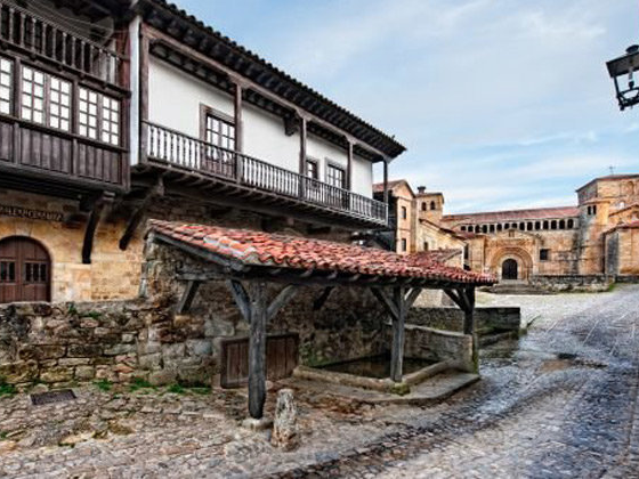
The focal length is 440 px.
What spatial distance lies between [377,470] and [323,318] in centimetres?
502

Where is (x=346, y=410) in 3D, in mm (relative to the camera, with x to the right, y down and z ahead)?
(398, 2549, 6545)

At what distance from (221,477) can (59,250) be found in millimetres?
7223

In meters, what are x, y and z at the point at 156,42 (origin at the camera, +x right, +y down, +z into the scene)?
(-3.54, -4.28, 9.43)

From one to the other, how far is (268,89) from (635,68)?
9.05m

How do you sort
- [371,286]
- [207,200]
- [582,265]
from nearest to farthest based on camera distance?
[371,286] < [207,200] < [582,265]

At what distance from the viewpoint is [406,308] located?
25.6ft

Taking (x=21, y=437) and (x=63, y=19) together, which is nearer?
(x=21, y=437)

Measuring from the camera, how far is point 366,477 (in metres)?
4.43

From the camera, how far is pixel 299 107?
522 inches

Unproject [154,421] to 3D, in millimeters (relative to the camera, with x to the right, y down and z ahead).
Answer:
(-2074, 2287, 5453)

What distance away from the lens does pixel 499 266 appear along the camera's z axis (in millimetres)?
42849

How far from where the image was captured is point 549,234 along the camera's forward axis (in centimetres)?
4147

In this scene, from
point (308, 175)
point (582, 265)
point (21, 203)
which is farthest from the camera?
point (582, 265)

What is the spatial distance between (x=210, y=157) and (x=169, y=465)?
7.80 m

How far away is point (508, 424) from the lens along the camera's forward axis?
620 centimetres

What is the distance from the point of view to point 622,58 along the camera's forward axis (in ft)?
16.4

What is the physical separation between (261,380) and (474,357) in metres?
5.71

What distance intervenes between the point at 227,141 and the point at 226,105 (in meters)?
1.01

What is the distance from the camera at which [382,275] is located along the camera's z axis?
6.79 meters

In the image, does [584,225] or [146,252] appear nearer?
[146,252]

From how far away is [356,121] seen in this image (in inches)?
589

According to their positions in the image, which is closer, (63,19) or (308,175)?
(63,19)
